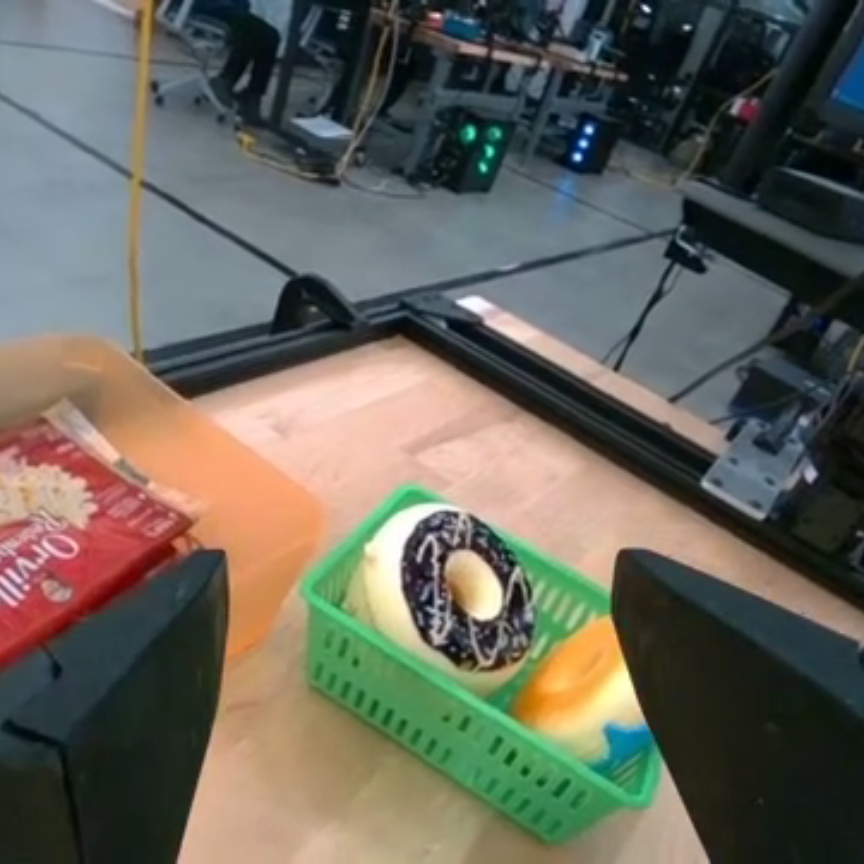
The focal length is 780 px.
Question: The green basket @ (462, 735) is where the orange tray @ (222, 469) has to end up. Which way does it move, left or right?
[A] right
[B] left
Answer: [A] right

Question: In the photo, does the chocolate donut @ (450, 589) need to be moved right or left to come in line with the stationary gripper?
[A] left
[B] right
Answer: [A] left

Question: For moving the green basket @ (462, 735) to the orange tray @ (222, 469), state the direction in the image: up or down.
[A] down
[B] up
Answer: [B] up

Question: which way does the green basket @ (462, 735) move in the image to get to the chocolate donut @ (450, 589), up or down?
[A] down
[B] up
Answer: [B] up

